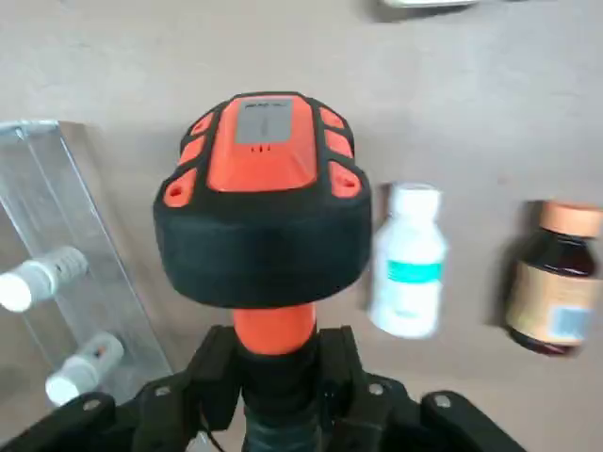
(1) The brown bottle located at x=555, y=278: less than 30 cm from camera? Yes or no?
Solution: Yes
